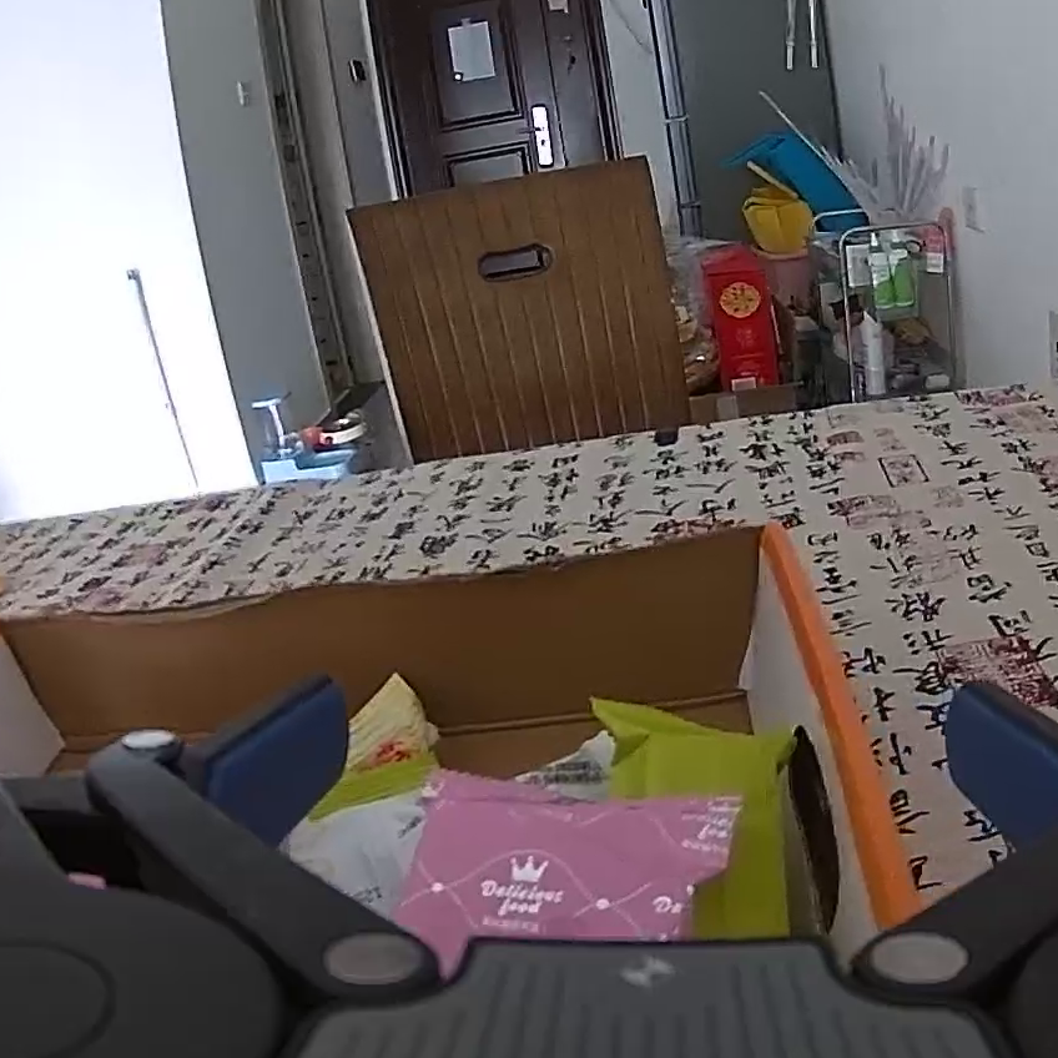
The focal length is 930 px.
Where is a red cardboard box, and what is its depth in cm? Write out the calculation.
Location: (734, 273)
Endpoints: (729, 244), (754, 387)
Size in the image = sqrt((754 - 729)^2 + (387 - 244)^2) = 145 px
Actual size ≈ 30.8 cm
Distance = focal length * actual size / size in the image = 930 * 30.8 / 145 = 197.5 cm
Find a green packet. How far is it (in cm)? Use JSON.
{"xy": [664, 752], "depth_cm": 22.1}
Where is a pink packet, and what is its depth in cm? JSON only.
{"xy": [519, 870], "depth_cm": 17.7}
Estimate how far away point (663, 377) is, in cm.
119.5
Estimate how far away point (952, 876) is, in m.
0.237
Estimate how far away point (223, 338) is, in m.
2.605
